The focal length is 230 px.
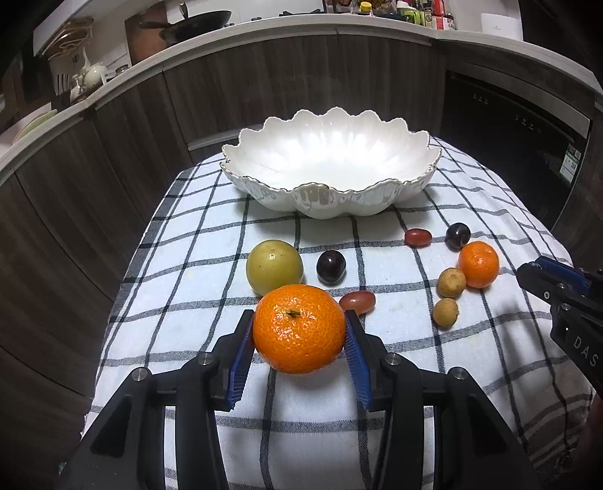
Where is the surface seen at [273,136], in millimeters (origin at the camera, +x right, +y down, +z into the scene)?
(-40, -199, 347)

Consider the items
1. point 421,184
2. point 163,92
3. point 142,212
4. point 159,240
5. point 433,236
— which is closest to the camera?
point 421,184

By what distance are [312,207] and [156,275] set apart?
0.612ft

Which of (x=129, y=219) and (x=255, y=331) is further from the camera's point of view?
(x=129, y=219)

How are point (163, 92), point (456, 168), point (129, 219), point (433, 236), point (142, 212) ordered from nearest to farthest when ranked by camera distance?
point (433, 236), point (456, 168), point (163, 92), point (129, 219), point (142, 212)

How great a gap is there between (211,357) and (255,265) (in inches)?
4.14

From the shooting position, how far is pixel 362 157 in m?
0.34

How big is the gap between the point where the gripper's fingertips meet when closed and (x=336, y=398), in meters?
0.07

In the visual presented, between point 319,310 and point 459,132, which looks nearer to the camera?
point 319,310

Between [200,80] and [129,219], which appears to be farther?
[129,219]

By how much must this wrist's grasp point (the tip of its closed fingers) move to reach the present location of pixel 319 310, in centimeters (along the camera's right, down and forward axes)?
(1.0, -1.1, -3.2)

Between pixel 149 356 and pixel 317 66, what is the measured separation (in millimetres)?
831

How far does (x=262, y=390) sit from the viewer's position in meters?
0.14

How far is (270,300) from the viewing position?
0.10 meters

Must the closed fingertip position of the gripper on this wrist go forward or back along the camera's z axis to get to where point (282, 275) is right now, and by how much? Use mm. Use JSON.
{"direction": "forward", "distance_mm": 43}

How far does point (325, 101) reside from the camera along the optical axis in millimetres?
662

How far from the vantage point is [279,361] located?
0.09 meters

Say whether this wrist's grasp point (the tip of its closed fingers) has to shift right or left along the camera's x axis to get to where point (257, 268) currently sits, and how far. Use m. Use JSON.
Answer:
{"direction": "left", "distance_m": 0.030}

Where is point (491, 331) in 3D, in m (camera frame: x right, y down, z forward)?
(0.164, 0.063, 0.137)

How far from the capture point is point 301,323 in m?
0.09

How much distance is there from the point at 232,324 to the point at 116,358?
13.1 centimetres

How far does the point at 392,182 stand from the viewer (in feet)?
0.57

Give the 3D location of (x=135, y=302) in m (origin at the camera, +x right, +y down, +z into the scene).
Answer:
(-0.177, 0.050, 0.205)

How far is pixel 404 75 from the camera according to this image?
56.9cm

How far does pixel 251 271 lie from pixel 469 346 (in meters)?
0.19

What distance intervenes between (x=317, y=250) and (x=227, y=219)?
4.86 inches

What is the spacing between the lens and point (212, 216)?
11.22 inches
